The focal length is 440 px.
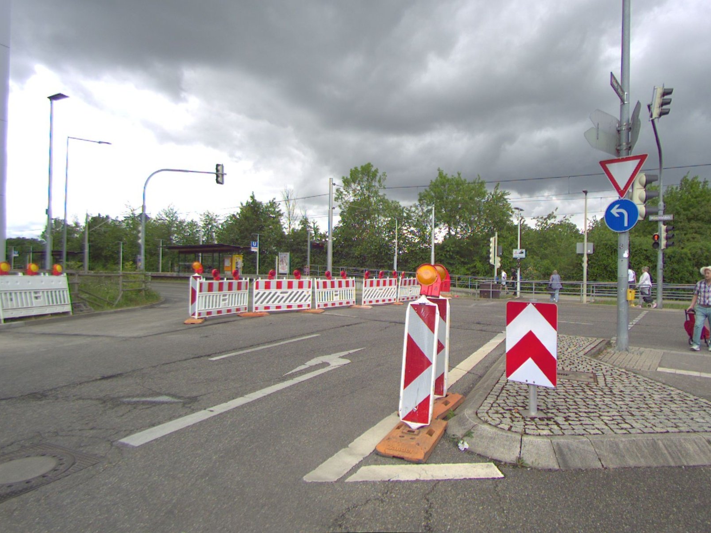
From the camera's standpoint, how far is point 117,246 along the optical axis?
79464 mm

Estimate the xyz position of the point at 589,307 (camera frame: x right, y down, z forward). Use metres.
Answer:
(8.61, 1.44, 15.66)

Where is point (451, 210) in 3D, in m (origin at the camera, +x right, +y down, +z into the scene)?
(8.82, -4.92, 39.87)

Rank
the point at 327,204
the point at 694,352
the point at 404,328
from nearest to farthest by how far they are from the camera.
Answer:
1. the point at 404,328
2. the point at 694,352
3. the point at 327,204

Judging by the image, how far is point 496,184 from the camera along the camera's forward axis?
45635 millimetres

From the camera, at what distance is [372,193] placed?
47264mm

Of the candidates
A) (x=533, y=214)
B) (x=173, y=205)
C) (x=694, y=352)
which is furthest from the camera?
(x=173, y=205)

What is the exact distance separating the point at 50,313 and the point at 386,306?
31.8ft

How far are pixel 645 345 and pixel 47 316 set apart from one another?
13.3 meters

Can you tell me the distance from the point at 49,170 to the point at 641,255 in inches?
1368

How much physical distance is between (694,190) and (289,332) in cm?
5704

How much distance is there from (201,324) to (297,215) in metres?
47.3

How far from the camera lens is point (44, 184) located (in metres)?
13.2

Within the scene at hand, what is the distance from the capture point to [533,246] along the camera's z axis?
39672 mm

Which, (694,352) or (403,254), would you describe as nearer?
(694,352)

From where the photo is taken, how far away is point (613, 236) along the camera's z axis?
31.7m

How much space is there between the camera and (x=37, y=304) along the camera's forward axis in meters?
11.0

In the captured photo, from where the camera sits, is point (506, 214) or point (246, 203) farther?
point (246, 203)

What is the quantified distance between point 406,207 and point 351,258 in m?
8.12

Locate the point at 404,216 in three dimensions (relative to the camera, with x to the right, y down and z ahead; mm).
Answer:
(4906, -4734, 43288)

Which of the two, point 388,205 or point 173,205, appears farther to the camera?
point 173,205

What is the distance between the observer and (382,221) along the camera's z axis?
46.4m

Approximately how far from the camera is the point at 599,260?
3195cm
